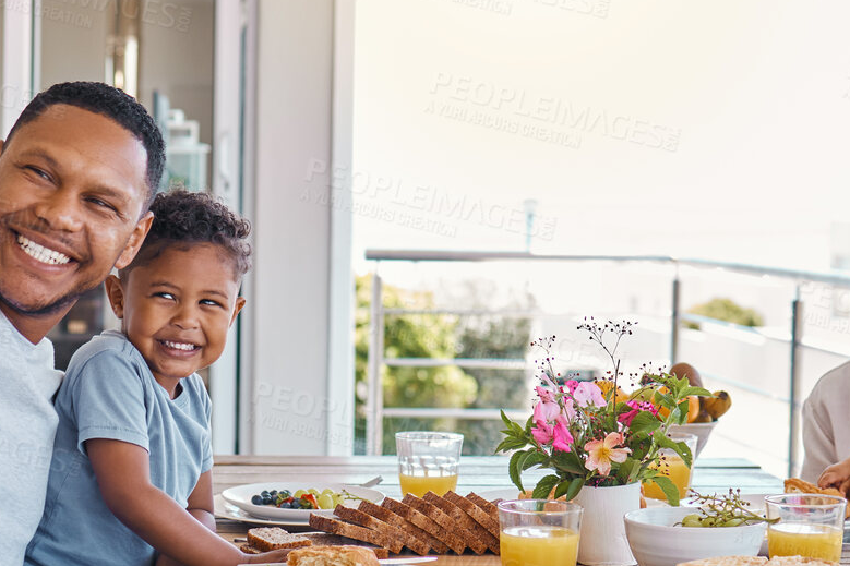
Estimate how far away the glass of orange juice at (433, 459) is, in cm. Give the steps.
Edge pixels: (396, 448), (461, 448)
True size: about 8.9 cm
Apparent size = 461 - 396 = 65 px
Focal length: about 1520 px
Depth = focal length * true size / apparent size = 1520 * 8.9 / 65 = 208.1 cm
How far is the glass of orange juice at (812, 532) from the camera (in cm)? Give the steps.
Edge pixels: (765, 507), (848, 507)
True size: about 8.7 cm
Apparent size = 848 - 765 = 83 px
Depth = focal length * true size / apparent size = 1520 * 8.7 / 83 = 159.3 cm
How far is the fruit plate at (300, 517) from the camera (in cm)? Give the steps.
Edge pixels: (218, 497), (385, 497)
True size: about 23.2 cm
Apparent size = 385 - 218 = 167 px
Depth = focal length * true size / apparent size = 1520 * 23.2 / 167 = 211.2 cm
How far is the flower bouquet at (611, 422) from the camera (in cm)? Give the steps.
Edge pixels: (631, 324), (530, 496)
True size: about 22.8 cm
Apparent size = sqrt((631 - 530)^2 + (496 - 324)^2) = 199 px
Depth = focal length * true size / apparent size = 1520 * 22.8 / 199 = 174.2 cm
